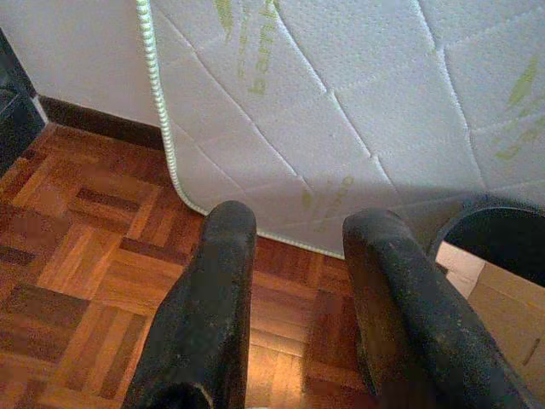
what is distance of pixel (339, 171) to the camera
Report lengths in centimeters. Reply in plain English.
Roughly 45.1 centimetres from the viewpoint.

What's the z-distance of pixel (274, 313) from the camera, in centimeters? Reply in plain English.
60.0 centimetres from the camera.

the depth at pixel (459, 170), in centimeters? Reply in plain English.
I'd say 40.8 centimetres.

